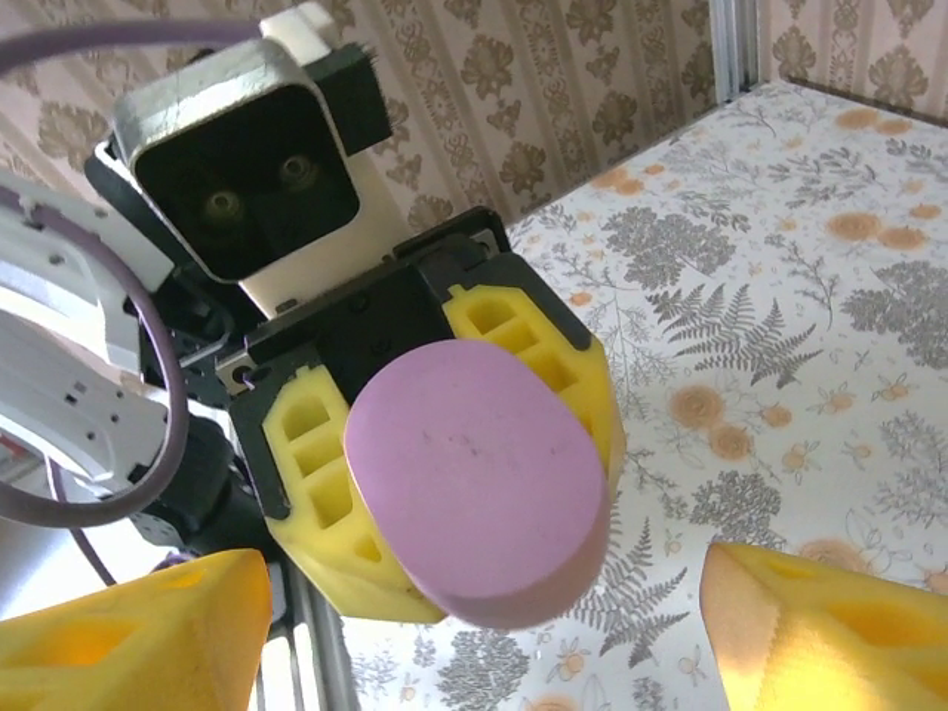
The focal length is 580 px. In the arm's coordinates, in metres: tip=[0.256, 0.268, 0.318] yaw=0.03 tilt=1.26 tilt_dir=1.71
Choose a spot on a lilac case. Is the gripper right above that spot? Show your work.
Lilac case: at (474, 496)
Where the gripper would land: (488, 579)
Offset right in the picture ≈ -0.002 m
Offset up in the picture ≈ 0.015 m
Picture right, in the arm's axes = (cos(yaw), sin(yaw)) = (cos(0.03), sin(0.03)) = (1.000, 0.030)
Picture up, in the arm's axes = (-sin(yaw), cos(yaw)) = (-0.030, 1.000)
Move = offset right * picture right + offset up * picture up = -0.002 * (1.000, 0.030) + 0.015 * (-0.030, 1.000) = (-0.002, 0.015) m
New position = tip + move = (0.256, 0.268) + (-0.002, 0.015) = (0.254, 0.283) m
Length of the move = sqrt((-0.002)^2 + 0.015^2) = 0.015 m
Lined up (within 0.02 m)? 0.015 < 0.02, so yes
